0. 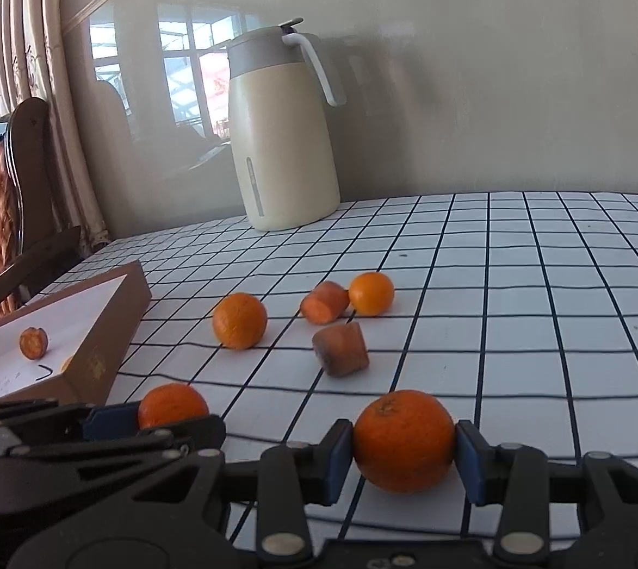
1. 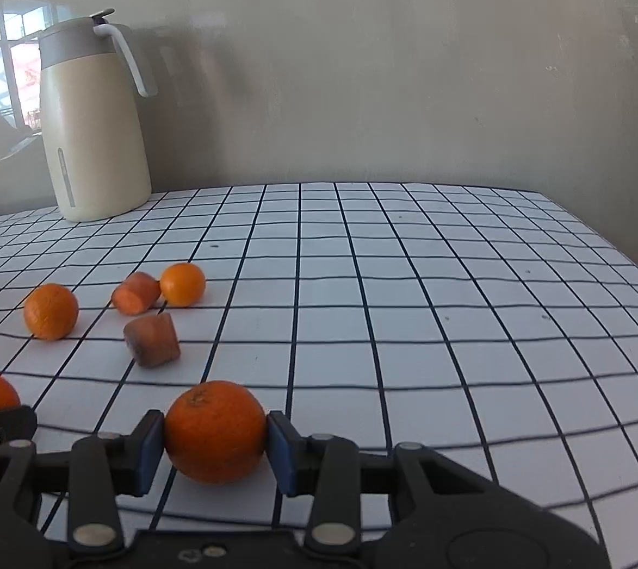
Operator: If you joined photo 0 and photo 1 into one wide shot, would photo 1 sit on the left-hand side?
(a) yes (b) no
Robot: b
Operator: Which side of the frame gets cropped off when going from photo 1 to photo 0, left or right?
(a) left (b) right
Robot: b
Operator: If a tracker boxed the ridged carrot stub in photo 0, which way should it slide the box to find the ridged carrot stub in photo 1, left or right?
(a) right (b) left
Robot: b
